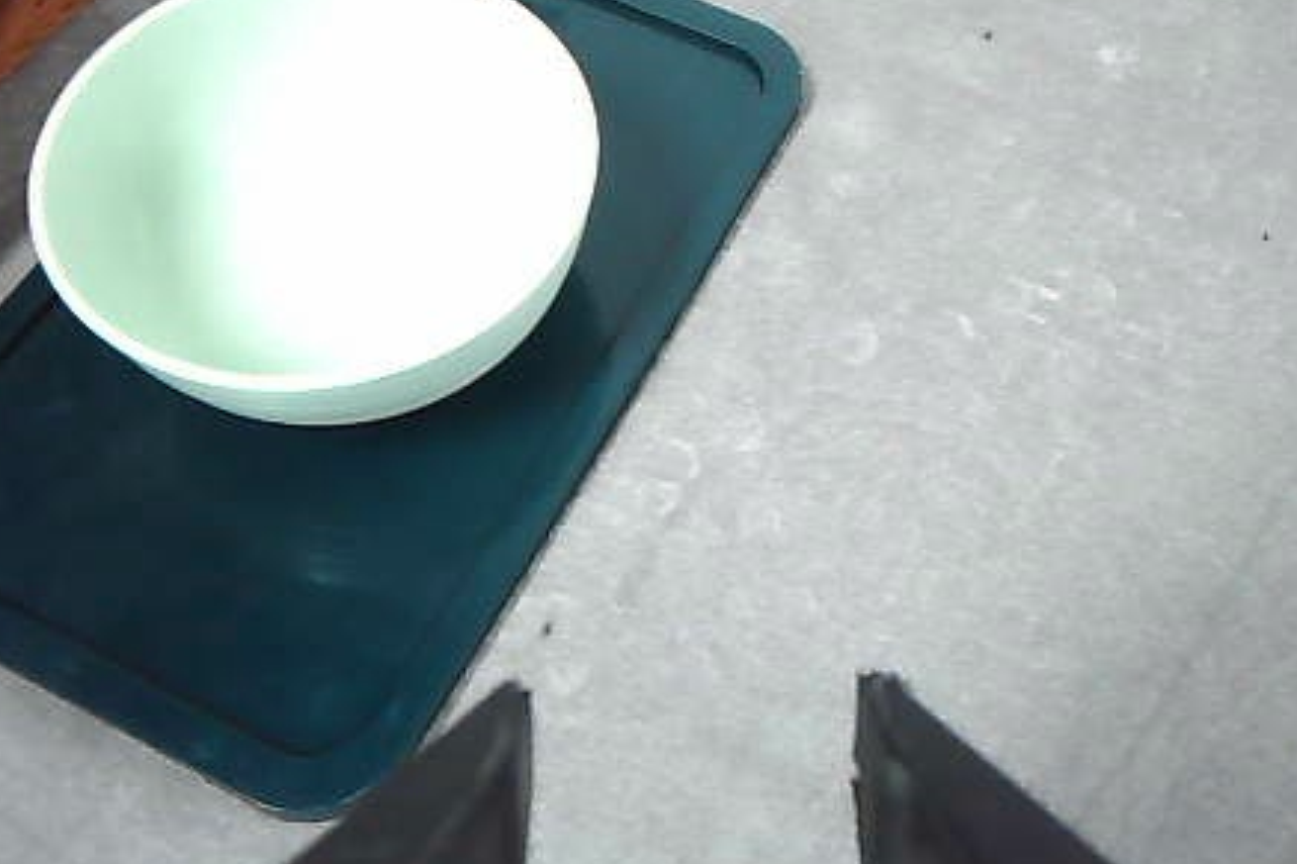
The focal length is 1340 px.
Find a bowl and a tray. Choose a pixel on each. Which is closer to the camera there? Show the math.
Bowl: at (313, 185), depth ~ 37.6 cm
Tray: at (259, 598), depth ~ 33.1 cm
Compare the depths: 33.1 < 37.6
Closer: tray
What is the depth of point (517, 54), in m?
0.352
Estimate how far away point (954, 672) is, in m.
0.331
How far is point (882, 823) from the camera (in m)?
0.109
